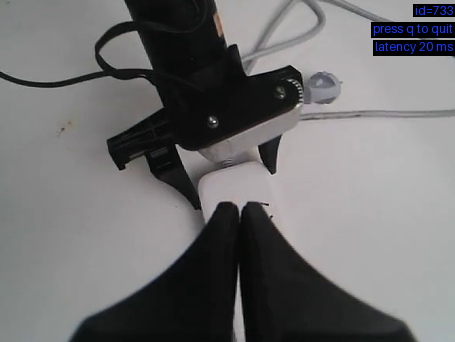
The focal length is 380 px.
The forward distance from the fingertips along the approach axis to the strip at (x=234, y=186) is 213 mm.
